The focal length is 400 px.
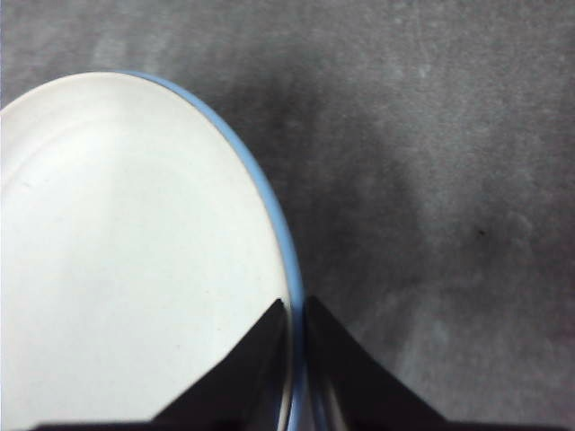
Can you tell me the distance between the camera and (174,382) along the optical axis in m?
0.154

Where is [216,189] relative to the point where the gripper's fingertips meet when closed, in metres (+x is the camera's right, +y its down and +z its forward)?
(-0.031, -0.039, 0.031)

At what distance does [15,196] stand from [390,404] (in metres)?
0.203

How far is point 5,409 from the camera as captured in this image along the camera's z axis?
0.604ft

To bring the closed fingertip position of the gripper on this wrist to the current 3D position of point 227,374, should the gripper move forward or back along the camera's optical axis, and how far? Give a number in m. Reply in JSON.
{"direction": "back", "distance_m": 0.044}

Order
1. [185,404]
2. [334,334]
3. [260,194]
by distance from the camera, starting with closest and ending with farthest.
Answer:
[185,404] < [334,334] < [260,194]

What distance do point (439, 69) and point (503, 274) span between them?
0.323ft

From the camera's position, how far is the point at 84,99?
17.3 cm

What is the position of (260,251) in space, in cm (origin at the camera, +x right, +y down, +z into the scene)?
(-1.2, 1.3, 14.4)

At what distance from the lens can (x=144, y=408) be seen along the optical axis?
6.20 inches

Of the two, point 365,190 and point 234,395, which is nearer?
point 234,395

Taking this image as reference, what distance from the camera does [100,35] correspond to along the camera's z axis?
0.322 meters

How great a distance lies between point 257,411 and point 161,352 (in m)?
0.093

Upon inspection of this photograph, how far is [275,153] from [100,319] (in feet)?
0.381

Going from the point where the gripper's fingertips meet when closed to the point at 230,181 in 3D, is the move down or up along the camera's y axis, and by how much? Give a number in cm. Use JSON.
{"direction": "up", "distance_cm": 4.2}

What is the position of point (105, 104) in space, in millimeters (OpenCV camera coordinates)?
(-79, -46, 170)

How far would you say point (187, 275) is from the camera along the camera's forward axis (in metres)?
0.155

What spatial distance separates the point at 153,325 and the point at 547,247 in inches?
6.10

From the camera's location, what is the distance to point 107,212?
177mm

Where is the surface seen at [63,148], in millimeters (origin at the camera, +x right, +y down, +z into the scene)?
(-106, -30, 187)

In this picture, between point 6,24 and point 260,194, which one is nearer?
point 260,194

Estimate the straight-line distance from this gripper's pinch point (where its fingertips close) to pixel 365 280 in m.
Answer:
0.067

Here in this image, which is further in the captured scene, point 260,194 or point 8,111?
point 8,111

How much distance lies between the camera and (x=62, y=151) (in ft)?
0.616

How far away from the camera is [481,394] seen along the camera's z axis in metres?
0.154

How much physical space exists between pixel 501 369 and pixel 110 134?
18.3 centimetres

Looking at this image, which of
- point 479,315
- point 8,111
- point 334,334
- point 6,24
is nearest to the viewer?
point 334,334
